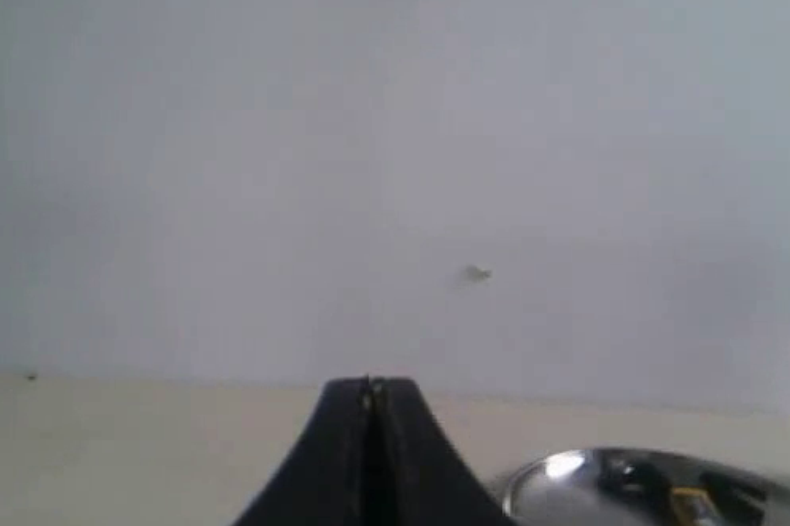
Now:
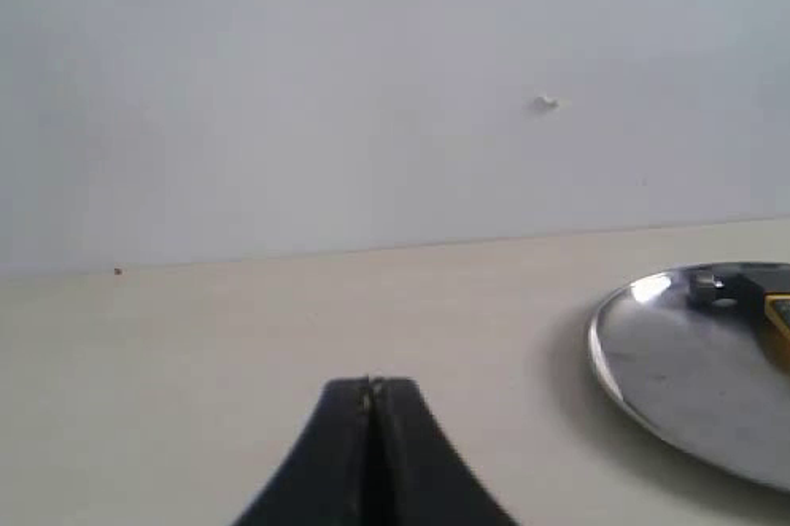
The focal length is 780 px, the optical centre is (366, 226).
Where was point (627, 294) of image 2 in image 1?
[540, 470]
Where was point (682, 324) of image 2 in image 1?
[591, 506]
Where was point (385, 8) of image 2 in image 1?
[345, 161]
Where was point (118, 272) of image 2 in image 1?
[30, 378]
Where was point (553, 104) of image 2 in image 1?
[486, 274]
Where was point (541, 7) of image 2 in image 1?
[488, 182]
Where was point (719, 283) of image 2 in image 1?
[628, 469]
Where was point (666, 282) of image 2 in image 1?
[579, 461]
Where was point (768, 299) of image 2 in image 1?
[673, 491]
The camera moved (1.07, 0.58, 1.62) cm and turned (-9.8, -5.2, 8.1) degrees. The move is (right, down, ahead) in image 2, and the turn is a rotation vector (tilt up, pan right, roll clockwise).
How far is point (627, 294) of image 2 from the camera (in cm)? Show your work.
Match in image 1: (540, 470)
Lens distortion: small
Corrected for the turn = (540, 470) rotated by (9.8, 5.2, -8.1) degrees = (632, 303)
Shift in y = 303 - 294 = 9 px, too small to triangulate
Estimated depth ≈ 56.4 cm
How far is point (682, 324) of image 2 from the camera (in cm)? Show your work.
Match in image 1: (591, 506)
Lens distortion: small
Corrected for the turn = (591, 506) rotated by (9.8, 5.2, -8.1) degrees = (687, 331)
Shift in y = 331 - 324 = 7 px, too small to triangulate
Estimated depth ≈ 54.7 cm
